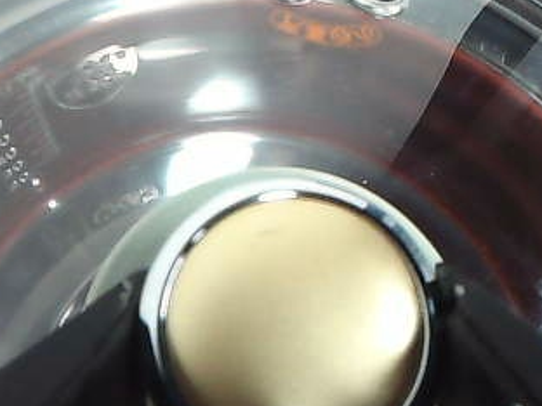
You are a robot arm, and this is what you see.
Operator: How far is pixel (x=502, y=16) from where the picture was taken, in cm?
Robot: About 21 cm
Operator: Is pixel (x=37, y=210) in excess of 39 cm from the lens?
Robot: No
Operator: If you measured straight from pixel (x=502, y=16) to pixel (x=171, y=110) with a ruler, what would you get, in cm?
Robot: About 10 cm
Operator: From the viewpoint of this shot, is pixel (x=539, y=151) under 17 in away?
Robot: Yes
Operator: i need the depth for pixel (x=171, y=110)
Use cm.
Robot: About 23 cm
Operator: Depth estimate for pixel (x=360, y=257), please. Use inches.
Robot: About 5 in
